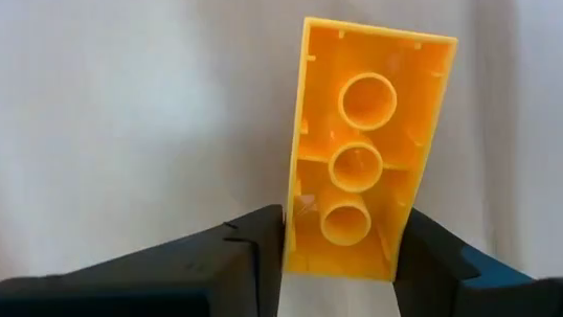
I need to know if the yellow block @ <365, 148> is closer than 18 centimeters to the camera. Answer: yes
Which object has the greater depth, pixel <252, 103> or pixel <385, 252>? Answer: The more distant is pixel <252, 103>.
What depth does the camera see pixel <322, 75> at? (Unit: cm) Answer: Estimated at 8.2 centimeters.
